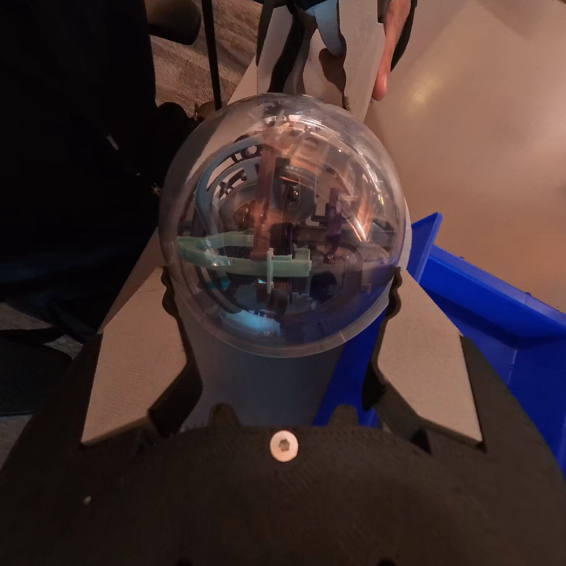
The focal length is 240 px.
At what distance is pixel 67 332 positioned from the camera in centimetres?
37.6

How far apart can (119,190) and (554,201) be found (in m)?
0.57

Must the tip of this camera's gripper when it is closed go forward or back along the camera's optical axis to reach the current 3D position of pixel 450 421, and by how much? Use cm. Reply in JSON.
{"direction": "back", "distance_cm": 9.4}

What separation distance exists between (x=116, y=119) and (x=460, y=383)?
38.7cm

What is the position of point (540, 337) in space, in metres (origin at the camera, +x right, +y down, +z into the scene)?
(0.274, 0.058, 0.253)

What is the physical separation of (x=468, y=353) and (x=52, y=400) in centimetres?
12.1

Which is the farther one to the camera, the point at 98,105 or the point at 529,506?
the point at 98,105

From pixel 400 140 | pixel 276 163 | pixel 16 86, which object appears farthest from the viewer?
pixel 400 140

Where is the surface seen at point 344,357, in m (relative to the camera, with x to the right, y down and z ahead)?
(0.060, 0.072, 0.230)

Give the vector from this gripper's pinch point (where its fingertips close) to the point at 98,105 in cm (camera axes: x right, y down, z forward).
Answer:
(-19.5, -17.4, 9.9)

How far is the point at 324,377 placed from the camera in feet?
0.78

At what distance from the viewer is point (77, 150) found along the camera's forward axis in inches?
9.74

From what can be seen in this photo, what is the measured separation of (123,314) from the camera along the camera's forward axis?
91 mm

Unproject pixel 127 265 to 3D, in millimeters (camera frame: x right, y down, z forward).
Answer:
(-245, -27, 373)

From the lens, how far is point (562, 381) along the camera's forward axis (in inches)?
8.74

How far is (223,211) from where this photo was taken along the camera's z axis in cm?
10.7

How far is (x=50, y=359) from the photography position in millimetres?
267

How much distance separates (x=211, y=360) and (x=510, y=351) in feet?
1.07

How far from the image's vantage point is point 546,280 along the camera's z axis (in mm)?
294

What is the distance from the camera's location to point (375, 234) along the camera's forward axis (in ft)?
0.36

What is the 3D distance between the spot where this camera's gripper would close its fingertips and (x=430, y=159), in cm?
27.6

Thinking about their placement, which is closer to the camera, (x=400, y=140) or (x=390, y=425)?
(x=390, y=425)

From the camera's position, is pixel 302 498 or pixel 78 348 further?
pixel 78 348

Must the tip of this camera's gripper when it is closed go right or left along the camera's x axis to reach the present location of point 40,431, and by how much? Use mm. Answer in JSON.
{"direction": "left", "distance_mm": 56}

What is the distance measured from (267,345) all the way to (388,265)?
0.07m

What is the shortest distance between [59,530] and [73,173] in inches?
12.75

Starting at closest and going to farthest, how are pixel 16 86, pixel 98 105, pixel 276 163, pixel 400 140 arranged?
pixel 276 163 < pixel 16 86 < pixel 98 105 < pixel 400 140
